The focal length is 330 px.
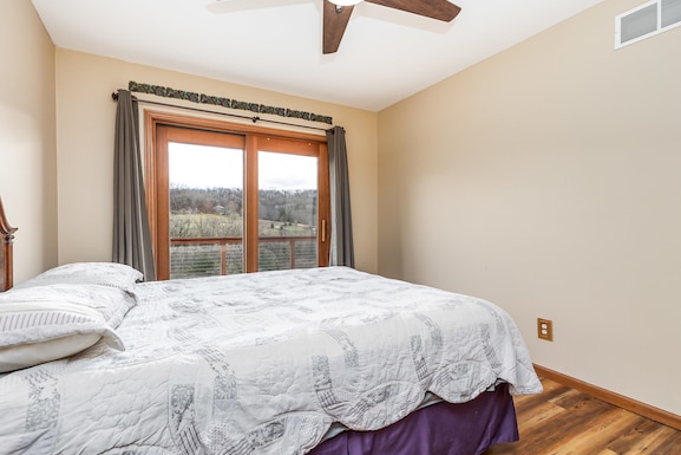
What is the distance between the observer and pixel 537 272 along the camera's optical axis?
263 centimetres

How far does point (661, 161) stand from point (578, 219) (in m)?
0.55

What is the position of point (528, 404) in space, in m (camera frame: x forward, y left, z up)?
(2.17, -1.22, -1.15)

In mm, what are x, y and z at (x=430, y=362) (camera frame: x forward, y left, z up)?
(1401, -378, -566)

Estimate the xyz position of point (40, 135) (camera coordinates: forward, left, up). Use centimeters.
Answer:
(236, 212, 65)

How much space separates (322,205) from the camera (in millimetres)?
4127

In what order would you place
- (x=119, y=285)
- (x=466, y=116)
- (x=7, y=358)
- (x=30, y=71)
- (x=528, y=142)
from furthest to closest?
(x=466, y=116) > (x=528, y=142) > (x=30, y=71) > (x=119, y=285) > (x=7, y=358)

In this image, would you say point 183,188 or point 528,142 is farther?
point 183,188

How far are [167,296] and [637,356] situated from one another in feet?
9.63

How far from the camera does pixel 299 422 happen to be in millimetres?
1116

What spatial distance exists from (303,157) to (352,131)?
2.44ft

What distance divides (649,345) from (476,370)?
138 cm

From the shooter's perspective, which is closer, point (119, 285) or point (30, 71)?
point (119, 285)

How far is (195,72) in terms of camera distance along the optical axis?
3.24 meters

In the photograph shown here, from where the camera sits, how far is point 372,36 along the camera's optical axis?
2665 millimetres

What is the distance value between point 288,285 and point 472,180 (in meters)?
2.00

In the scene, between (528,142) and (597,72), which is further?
(528,142)

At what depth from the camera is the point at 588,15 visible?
91.1 inches

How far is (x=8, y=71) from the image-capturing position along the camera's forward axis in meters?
1.83

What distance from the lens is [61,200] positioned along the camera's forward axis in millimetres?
2795

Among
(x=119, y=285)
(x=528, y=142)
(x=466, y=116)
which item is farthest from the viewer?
(x=466, y=116)

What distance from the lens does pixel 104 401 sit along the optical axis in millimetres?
896

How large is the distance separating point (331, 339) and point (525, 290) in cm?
212
